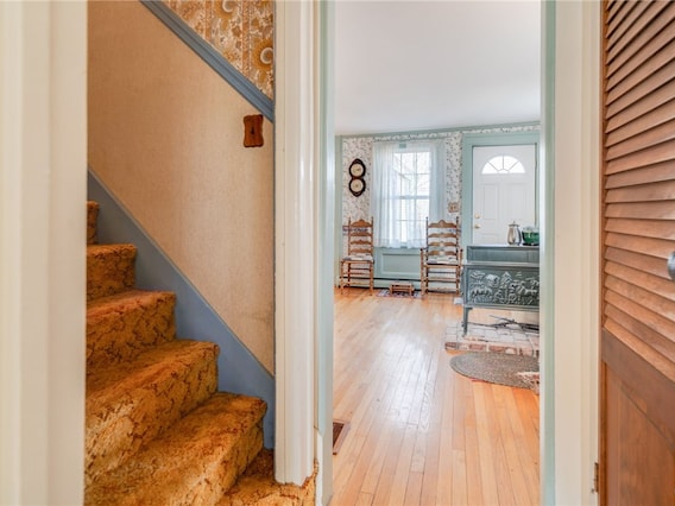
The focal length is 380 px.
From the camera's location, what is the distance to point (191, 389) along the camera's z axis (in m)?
1.21

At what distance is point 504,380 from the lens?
8.12ft

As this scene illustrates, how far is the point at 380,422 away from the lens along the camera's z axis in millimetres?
1976

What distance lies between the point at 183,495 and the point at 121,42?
5.07 ft

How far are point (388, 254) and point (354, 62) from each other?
337 centimetres

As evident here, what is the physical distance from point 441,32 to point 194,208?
260cm

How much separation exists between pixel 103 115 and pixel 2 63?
134 centimetres

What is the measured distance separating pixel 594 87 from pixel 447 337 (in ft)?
9.04

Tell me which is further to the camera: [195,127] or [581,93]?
[195,127]

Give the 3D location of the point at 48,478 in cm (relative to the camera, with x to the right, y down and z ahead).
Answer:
(-28, 22, 37)

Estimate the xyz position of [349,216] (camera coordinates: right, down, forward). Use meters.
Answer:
(0.22, -0.62, 6.48)

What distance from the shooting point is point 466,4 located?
99.9 inches

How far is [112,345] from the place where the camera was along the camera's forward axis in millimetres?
1165

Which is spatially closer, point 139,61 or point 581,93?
point 581,93

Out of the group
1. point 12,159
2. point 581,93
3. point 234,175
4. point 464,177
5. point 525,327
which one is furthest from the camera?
point 464,177

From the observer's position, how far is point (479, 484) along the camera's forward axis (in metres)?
1.49

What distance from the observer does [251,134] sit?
1.23 metres

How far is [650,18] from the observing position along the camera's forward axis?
759mm

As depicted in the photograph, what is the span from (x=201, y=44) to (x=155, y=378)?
3.57ft

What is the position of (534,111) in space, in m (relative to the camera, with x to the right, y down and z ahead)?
(2.60, -1.88, 4.93)

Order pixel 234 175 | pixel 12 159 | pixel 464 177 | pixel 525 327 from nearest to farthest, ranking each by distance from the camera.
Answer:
pixel 12 159, pixel 234 175, pixel 525 327, pixel 464 177

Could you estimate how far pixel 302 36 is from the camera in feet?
3.70

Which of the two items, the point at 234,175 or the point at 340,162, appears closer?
the point at 234,175
